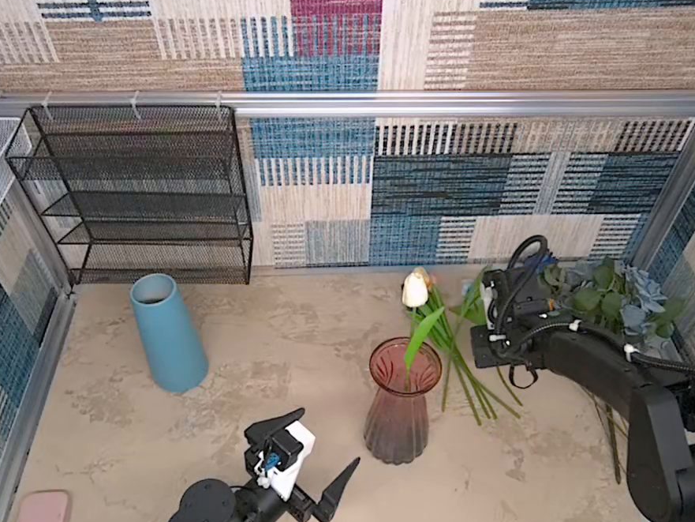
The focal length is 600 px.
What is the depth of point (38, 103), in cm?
93.1
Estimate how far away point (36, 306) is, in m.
1.172
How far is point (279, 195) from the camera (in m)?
1.146
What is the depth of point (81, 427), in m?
1.014
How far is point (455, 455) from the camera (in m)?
0.976
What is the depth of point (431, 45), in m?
0.925
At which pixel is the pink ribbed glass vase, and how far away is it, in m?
(398, 433), 1.022 m
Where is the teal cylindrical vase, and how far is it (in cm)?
(173, 351), 97.4 cm
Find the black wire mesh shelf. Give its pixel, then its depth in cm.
(126, 192), 112.4 cm
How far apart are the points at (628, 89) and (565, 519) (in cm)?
70.2
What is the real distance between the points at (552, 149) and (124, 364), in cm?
87.1
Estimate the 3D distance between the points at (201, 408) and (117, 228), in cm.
41.5
